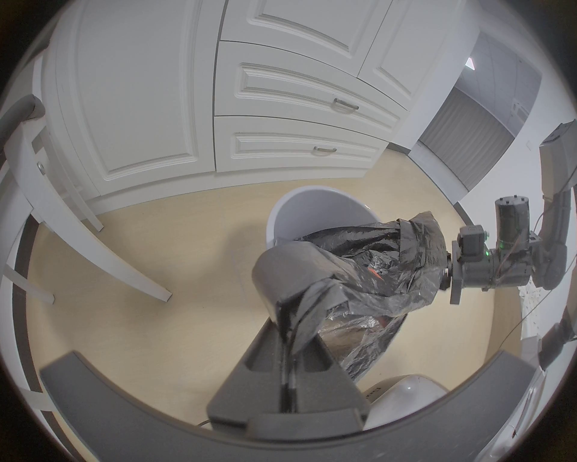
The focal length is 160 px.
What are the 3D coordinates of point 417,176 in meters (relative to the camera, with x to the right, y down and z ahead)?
(1.440, -0.611, 1.364)

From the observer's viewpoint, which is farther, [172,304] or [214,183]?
[214,183]

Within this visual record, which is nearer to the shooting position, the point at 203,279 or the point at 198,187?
the point at 203,279

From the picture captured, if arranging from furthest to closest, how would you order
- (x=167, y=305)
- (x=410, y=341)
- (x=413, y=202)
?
(x=413, y=202), (x=410, y=341), (x=167, y=305)

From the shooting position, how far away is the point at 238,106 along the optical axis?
1.045 ft

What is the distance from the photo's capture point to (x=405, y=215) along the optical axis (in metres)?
0.790

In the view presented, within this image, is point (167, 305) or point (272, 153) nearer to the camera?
point (167, 305)

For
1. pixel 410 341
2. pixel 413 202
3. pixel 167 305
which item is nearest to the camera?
pixel 167 305

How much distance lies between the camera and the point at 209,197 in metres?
0.504

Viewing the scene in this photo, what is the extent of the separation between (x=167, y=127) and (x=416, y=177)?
2.037m

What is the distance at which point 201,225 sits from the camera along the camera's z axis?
17.24 inches

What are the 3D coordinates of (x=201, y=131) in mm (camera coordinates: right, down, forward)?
(-227, -264, 334)

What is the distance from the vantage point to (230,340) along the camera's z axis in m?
0.298

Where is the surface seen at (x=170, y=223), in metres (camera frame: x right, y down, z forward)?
(-0.363, -0.026, 0.412)

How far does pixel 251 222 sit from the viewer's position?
1.610ft

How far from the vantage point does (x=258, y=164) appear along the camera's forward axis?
50.9cm

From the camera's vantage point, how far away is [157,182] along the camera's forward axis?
0.389 meters

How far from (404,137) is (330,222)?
6.863ft

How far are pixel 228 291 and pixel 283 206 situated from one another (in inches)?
10.48

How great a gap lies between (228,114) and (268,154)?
18.8 cm

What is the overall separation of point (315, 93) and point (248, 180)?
36.7 centimetres

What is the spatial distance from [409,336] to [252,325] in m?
0.535

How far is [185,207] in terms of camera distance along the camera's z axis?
1.499ft
